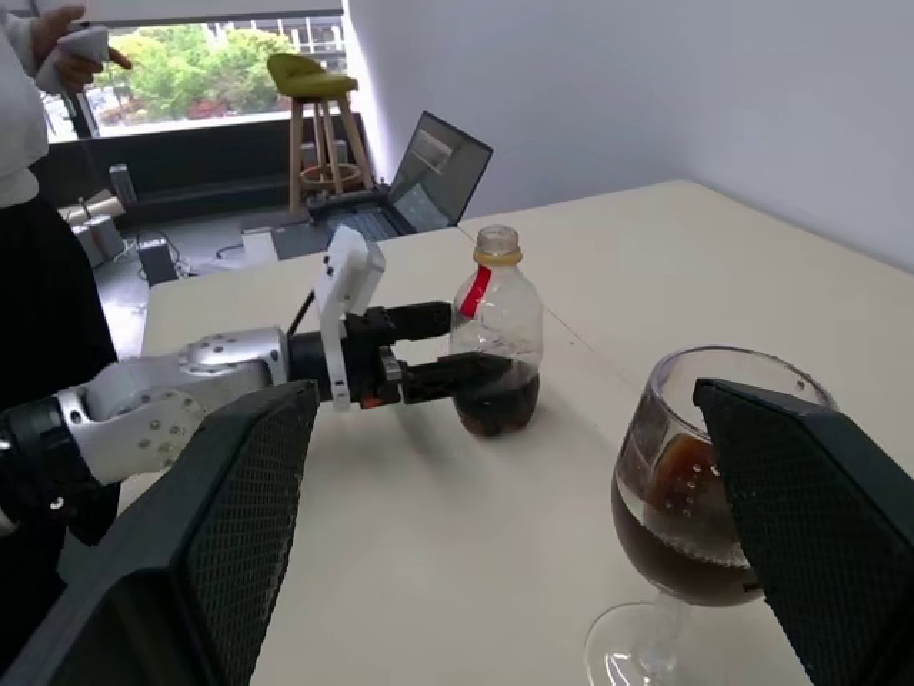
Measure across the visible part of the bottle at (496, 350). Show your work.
True size ≈ 15.5 cm
Endpoints: (496, 226), (496, 435)
Size in the image = 435 − 226 = 209 px
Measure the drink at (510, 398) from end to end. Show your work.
True size ≈ 6.5 cm
Endpoints: (463, 425), (538, 384)
Size in the image = √((538 − 463)² + (425 − 384)²) = 85 px
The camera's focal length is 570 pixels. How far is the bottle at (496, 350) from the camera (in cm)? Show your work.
Depth = focal length × true size / size in the image = 570 × 15.5 / 209 = 42.3 cm
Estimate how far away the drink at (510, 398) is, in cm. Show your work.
Depth = focal length × true size / size in the image = 570 × 6.5 / 85 = 43.6 cm
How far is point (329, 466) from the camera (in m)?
0.418
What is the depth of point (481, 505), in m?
0.382
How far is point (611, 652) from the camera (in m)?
0.297
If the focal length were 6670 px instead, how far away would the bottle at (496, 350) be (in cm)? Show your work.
Depth = focal length × true size / size in the image = 6670 × 15.5 / 209 = 494.7 cm
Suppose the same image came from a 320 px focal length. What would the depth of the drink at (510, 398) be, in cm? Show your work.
Depth = focal length × true size / size in the image = 320 × 6.5 / 85 = 24.5 cm
